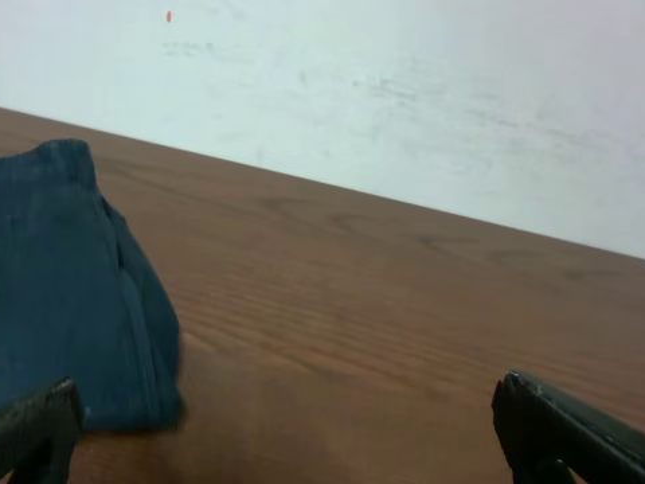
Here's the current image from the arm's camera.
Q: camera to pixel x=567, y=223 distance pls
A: around 0.645m
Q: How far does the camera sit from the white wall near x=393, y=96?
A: around 0.556m
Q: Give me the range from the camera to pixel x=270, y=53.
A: around 0.530m
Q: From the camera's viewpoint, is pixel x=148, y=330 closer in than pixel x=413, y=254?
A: yes
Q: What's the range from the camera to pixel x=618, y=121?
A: around 0.573m
